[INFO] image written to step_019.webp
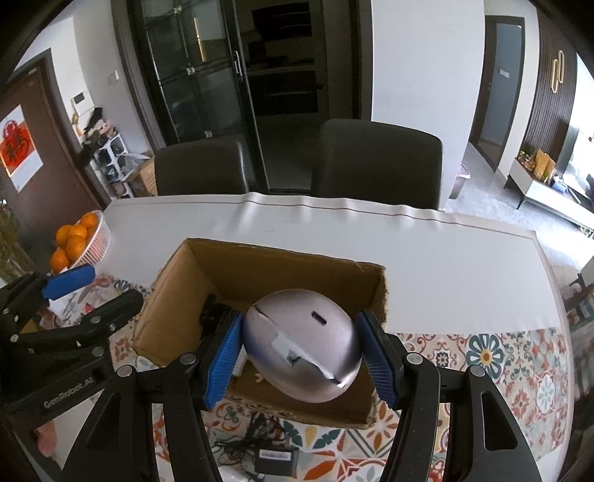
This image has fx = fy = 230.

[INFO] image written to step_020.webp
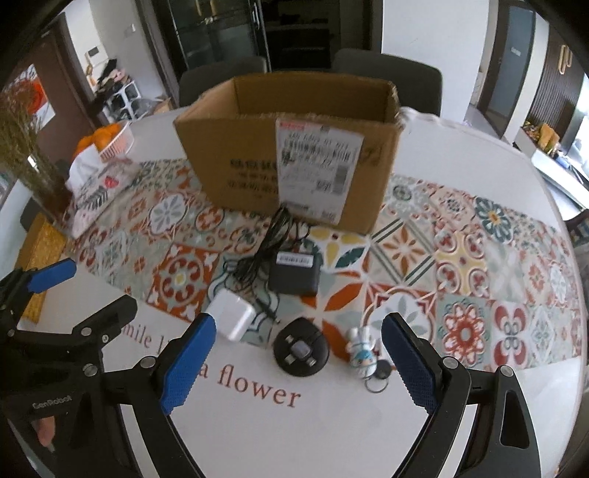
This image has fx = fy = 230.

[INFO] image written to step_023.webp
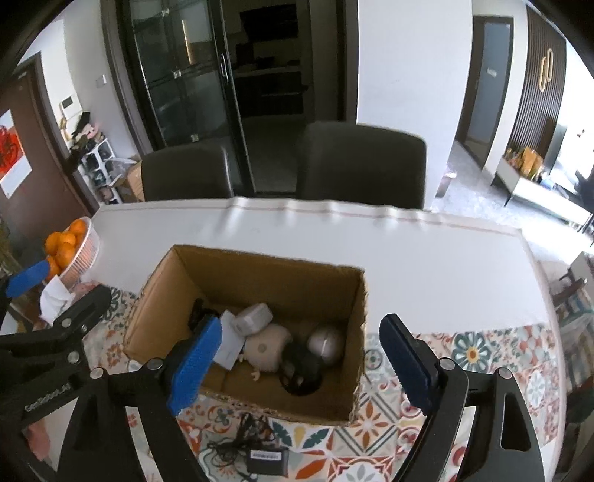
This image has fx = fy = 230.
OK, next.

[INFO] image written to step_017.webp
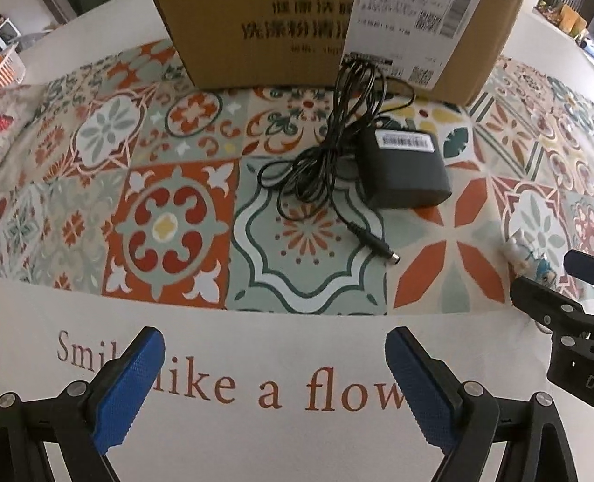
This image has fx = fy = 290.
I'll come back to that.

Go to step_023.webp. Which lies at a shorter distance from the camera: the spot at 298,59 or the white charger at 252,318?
The closer one is the white charger at 252,318.

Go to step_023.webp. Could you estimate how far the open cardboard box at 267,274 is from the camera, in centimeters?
Close to 25.3 centimetres.

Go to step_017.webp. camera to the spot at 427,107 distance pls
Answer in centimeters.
19.8 centimetres from the camera.

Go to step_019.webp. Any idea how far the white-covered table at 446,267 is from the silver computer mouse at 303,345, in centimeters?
Best guess: 38.9 centimetres.

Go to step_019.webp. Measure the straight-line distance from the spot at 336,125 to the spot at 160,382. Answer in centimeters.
66.3 centimetres

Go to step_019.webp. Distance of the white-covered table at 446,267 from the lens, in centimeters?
It's roughly 37.0 centimetres from the lens.

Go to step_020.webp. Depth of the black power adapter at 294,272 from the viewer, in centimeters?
23.3 centimetres from the camera.

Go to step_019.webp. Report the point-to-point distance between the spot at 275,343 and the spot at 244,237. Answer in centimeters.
Close to 38.8 centimetres.

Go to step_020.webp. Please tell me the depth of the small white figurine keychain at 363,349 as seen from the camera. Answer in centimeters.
The depth is 19.5 centimetres.

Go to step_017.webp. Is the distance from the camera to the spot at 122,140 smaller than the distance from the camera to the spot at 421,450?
no

